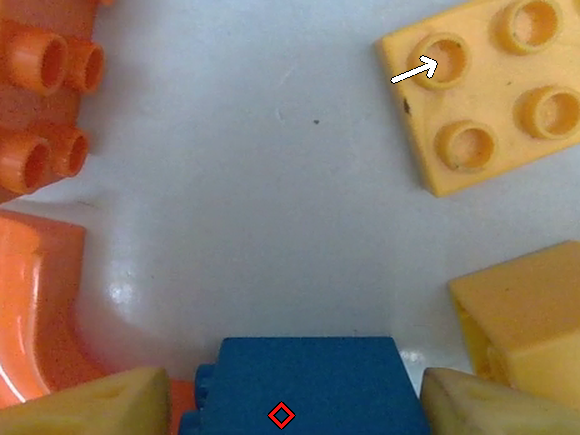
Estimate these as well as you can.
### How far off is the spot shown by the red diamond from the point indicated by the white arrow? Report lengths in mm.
66

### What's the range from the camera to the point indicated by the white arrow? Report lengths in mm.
87

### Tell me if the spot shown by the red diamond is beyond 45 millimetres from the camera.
Yep

